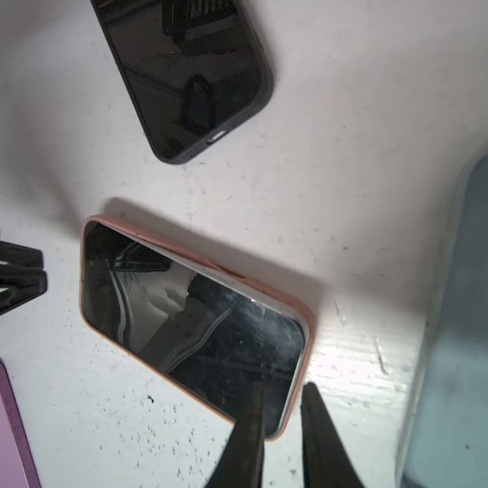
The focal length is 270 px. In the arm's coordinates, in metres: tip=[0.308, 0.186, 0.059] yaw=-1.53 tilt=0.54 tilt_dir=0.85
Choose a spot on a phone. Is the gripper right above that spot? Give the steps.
Phone: at (185, 46)
Going straight down, the gripper lands at: (309, 350)
Gap right in the picture ≈ -0.062 m
Gap up in the picture ≈ 0.135 m
Picture right, in the arm's axes = (cos(yaw), sin(yaw)) = (cos(-1.53), sin(-1.53)) = (0.041, -0.999)
Picture up, in the arm's axes = (-sin(yaw), cos(yaw)) = (0.999, 0.041)
Move = gap right × picture right + gap up × picture up = -0.062 × (0.041, -0.999) + 0.135 × (0.999, 0.041) = (0.132, 0.067) m
New position = tip + move = (0.308, 0.186) + (0.132, 0.067) = (0.440, 0.253) m
Distance to move = √(0.132² + 0.067²) = 0.148 m
Lined up (within 0.02 m)? 0.148 ≥ 0.02, so no
